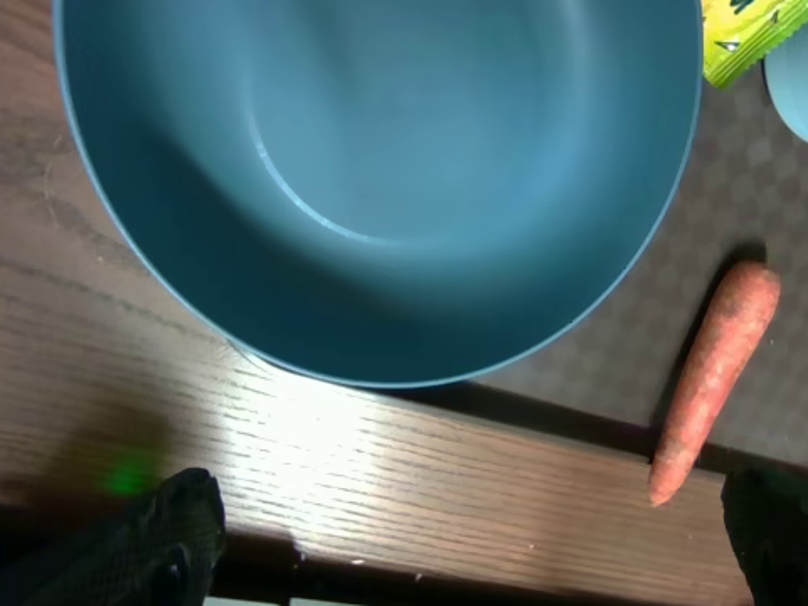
<question>If this image were projected onto a see-through screen, is the carrot on the left or right for viewers behind the screen?</question>
<answer>left</answer>
<question>From the camera's perspective, if the gripper moves sideways to knock the carrot aside, is the gripper side closest to the carrot its left or right?</question>
<answer>right</answer>
<question>Would a sideways shift to the camera's left take the gripper away from or toward the yellow-green snack packet at x=751, y=26?</question>
<answer>away from</answer>
